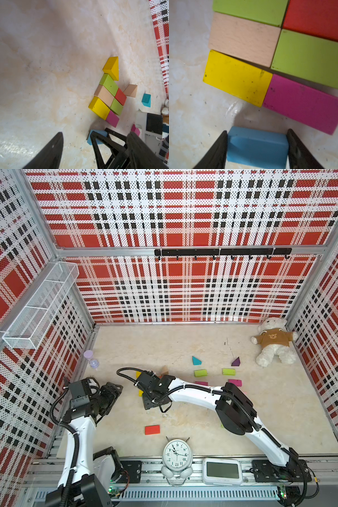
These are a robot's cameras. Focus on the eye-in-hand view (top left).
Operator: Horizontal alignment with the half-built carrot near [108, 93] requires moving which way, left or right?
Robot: right
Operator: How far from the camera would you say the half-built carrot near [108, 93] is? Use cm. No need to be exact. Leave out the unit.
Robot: 24
